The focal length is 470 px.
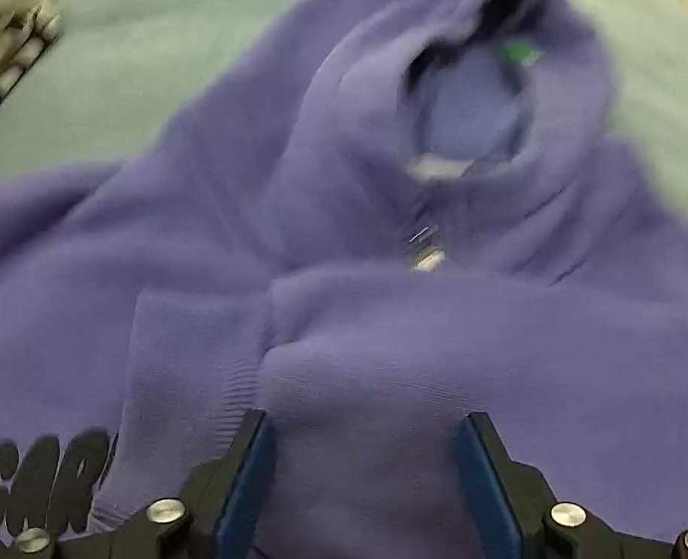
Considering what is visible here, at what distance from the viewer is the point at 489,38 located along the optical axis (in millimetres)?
243

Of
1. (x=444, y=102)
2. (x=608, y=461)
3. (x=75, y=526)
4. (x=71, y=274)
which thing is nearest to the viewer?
(x=75, y=526)

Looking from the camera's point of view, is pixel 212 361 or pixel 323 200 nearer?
pixel 212 361

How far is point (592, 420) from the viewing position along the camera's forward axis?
0.127 m

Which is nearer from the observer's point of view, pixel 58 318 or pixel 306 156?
pixel 58 318

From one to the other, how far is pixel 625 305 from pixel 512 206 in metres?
0.059

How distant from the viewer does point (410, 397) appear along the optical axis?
0.119 metres

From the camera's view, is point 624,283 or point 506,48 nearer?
point 624,283

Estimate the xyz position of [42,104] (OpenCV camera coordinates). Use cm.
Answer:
(-17.0, -10.1, 20.9)

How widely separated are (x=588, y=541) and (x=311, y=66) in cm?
19.9

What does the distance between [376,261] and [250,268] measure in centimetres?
4.2

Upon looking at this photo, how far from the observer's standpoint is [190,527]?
71mm

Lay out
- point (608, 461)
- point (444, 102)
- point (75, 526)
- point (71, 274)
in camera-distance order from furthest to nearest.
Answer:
point (444, 102) → point (71, 274) → point (608, 461) → point (75, 526)

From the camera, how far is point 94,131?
197mm

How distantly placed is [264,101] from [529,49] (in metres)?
0.176

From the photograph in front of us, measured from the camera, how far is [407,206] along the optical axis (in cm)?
16.3

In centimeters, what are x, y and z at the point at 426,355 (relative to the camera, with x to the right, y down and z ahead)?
(2.3, 2.1, 12.7)

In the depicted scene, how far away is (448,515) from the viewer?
0.107 metres

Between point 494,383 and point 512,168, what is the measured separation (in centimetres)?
8.8

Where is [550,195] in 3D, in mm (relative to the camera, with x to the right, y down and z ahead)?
(81, -34, 168)

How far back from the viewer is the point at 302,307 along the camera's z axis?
140mm

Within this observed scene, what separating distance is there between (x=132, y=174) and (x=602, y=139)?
19.9 cm

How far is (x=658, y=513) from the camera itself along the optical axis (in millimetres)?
114
